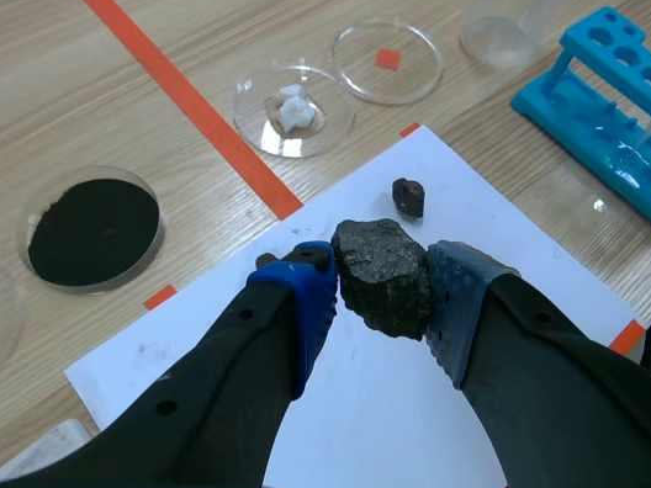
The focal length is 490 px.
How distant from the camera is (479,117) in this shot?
15.15 inches

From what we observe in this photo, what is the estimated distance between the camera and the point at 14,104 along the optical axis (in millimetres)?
369

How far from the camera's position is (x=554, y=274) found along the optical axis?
1.057ft

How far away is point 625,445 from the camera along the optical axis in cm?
7.1

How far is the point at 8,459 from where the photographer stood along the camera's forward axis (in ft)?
0.836

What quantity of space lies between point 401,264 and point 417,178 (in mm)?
223

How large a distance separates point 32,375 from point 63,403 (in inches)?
1.02

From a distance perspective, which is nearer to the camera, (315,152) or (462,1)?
(315,152)

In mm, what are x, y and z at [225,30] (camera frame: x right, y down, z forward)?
(-84, -179, 417)

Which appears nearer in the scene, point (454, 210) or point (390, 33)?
point (454, 210)

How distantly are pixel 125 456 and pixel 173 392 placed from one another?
0.014 m

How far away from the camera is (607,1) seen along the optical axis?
1.514 feet

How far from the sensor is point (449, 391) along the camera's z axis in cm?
28.2

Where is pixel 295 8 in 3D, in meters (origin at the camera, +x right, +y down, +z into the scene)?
(-0.026, -0.206, 0.434)

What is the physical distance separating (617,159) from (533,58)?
0.405 ft

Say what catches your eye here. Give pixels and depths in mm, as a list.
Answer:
- white paper (347, 446): 265 mm

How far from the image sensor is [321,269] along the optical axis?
0.430 ft

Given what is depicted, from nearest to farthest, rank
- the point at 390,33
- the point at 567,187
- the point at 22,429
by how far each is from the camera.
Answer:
the point at 22,429 → the point at 567,187 → the point at 390,33
